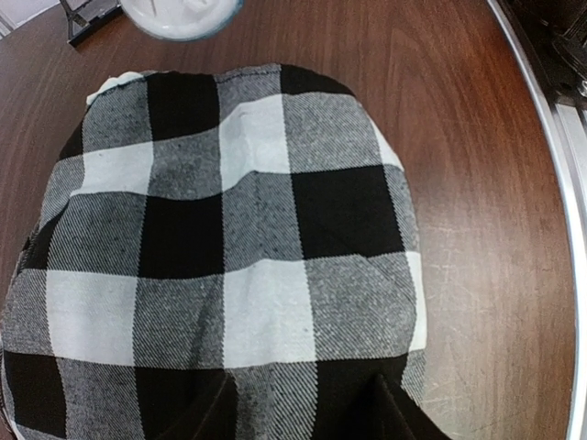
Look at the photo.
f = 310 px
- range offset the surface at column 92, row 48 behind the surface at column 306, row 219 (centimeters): 9
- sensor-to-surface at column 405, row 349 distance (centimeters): 10
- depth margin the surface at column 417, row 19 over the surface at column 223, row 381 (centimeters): 10
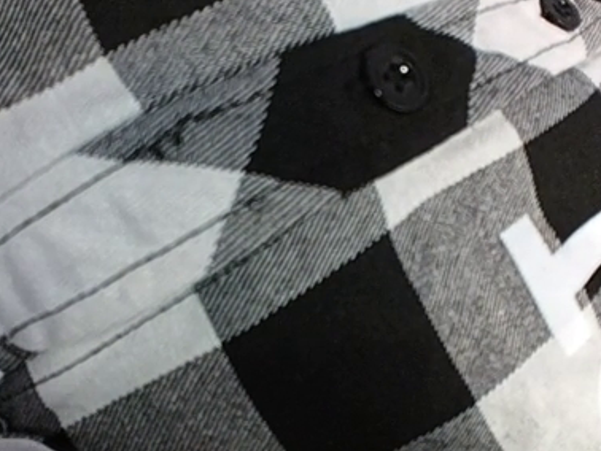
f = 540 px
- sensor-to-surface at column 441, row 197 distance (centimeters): 9
